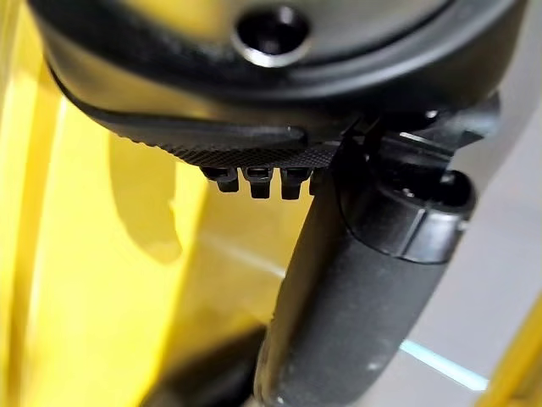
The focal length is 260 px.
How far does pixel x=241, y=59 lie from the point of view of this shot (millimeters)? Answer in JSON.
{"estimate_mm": 47}

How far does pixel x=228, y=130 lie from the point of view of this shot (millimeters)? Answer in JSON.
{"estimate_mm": 60}

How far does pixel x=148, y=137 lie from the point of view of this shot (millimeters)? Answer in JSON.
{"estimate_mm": 65}

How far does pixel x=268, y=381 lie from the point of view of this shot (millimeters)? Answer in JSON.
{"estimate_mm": 80}

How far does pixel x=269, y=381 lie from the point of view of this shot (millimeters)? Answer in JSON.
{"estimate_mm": 79}

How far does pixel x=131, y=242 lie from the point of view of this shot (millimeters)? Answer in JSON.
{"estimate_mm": 176}

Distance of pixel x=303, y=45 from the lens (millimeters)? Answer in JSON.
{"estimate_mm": 45}

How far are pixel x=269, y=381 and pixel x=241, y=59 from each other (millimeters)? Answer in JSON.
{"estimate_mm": 86}

